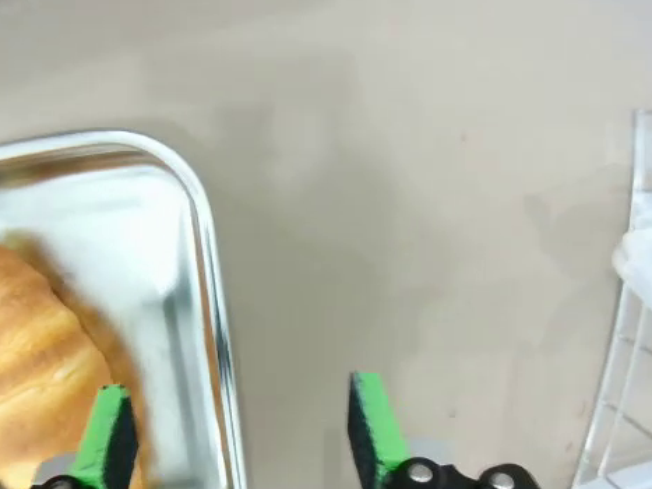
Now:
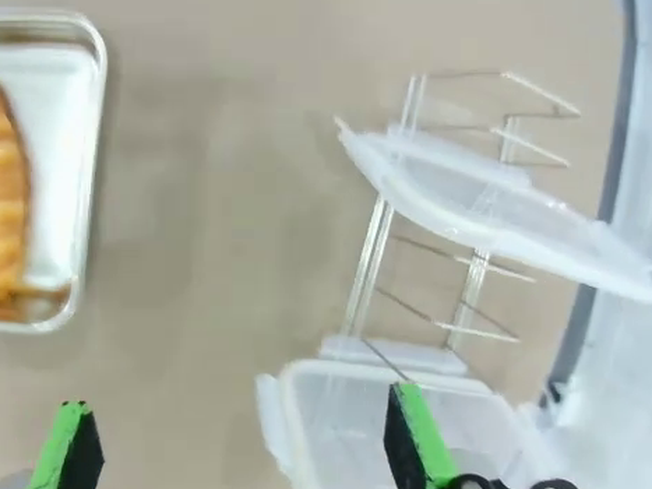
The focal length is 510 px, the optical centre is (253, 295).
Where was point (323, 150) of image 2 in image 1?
[551, 250]
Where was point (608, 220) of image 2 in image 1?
out of view
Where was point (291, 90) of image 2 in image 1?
[498, 170]
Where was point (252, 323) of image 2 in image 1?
out of view
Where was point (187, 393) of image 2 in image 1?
out of view
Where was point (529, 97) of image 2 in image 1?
out of view
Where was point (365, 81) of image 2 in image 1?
[587, 134]
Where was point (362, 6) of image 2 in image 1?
[560, 18]
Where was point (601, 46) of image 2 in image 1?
out of view
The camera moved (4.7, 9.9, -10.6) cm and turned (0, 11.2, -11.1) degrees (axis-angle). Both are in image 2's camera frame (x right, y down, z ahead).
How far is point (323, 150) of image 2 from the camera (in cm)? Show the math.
Match in image 1: (551, 250)
Lens distortion: too large to triangulate
Depth by eye ≈ 33.0 cm
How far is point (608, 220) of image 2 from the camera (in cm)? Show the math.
Match in image 1: out of view, so can't triangulate
Depth by eye ≈ 135.2 cm
